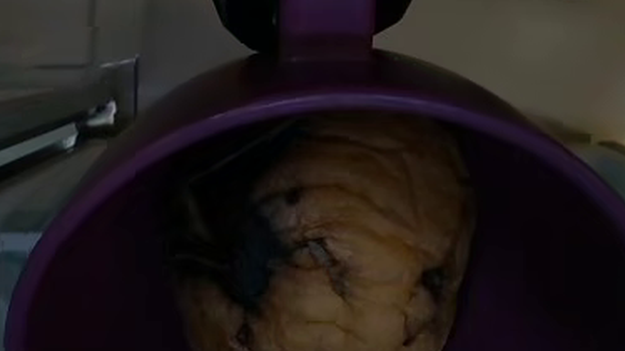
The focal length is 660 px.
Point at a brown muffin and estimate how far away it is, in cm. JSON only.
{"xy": [321, 248], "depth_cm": 10.4}
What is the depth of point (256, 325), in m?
0.112
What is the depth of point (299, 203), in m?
0.105
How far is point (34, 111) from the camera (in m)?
0.495
